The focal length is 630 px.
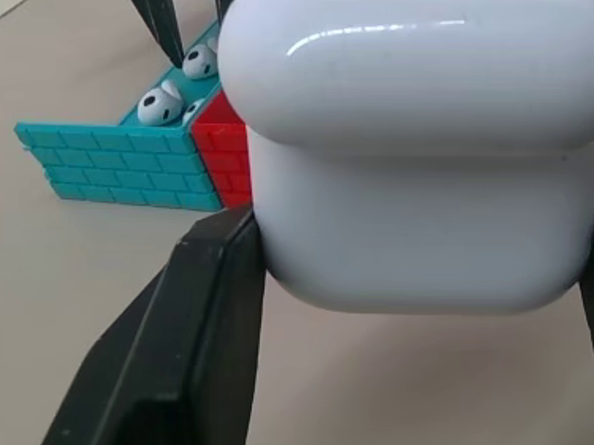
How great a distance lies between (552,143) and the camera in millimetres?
70

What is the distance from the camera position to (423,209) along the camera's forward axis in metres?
0.083

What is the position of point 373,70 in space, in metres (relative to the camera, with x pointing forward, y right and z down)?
(0.067, 0.008, -0.017)

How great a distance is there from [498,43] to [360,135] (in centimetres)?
1.8

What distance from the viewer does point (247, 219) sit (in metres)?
0.093

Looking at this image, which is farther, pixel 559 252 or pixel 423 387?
pixel 423 387

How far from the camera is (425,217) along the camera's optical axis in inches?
3.28

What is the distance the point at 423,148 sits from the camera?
7.3cm

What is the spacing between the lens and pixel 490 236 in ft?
0.273

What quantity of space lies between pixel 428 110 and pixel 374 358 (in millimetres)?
80

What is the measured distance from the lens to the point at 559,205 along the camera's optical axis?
79mm

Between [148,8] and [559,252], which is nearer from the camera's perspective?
[559,252]

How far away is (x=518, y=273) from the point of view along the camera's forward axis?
0.085 meters

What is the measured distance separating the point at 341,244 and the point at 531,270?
2.7cm

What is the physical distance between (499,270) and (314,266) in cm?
2.6

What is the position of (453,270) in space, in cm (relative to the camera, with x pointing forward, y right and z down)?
(8.7, 2.2, 0.7)

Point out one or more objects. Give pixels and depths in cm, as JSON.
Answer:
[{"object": "white case", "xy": [436, 133], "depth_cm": 7.0}]

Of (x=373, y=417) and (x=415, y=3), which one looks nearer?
(x=415, y=3)
